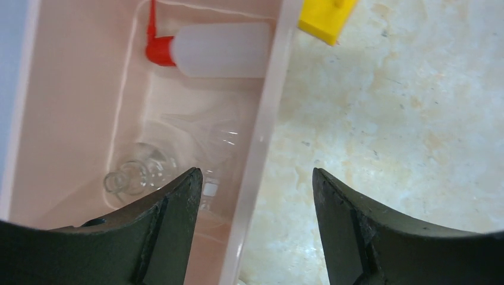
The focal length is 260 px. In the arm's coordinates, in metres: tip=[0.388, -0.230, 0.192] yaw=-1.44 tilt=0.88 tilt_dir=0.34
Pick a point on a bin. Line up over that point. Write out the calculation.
Bin: pixel (261, 136)
Going straight down, the gripper lands at: (291, 155)
Error right in the picture ≈ -0.004 m
Error up in the picture ≈ 0.023 m
Picture right, in the arm's axes = (cos(yaw), sin(yaw)) = (cos(-1.44), sin(-1.44)) = (0.130, -0.991)
Picture up, in the arm's axes = (-sin(yaw), cos(yaw)) = (0.991, 0.130)
Move = error right × picture right + error up × picture up = -0.004 × (0.130, -0.991) + 0.023 × (0.991, 0.130) = (0.022, 0.007) m
Target = tip + move = (0.388, -0.230) + (0.022, 0.007) = (0.410, -0.223) m
Length of the move = √(0.022² + 0.007²) = 0.023 m
Lined up to begin with (within 0.02 m)? 0.023 ≥ 0.02, so no
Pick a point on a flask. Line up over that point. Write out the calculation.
Flask: pixel (134, 174)
Going straight down, the gripper lands at: (291, 155)
Error right in the picture ≈ -0.208 m
Error up in the picture ≈ -0.028 m
Picture right, in the arm's axes = (cos(yaw), sin(yaw)) = (cos(-1.44), sin(-1.44)) = (0.130, -0.991)
Picture up, in the arm's axes = (-sin(yaw), cos(yaw)) = (0.991, 0.130)
Move = error right × picture right + error up × picture up = -0.208 × (0.130, -0.991) + (-0.028) × (0.991, 0.130) = (-0.055, 0.202) m
Target = tip + move = (0.388, -0.230) + (-0.055, 0.202) = (0.333, -0.028) m
Length of the move = √((-0.055)² + 0.202²) = 0.209 m
Lined up to begin with (within 0.02 m)? 0.209 ≥ 0.02, so no
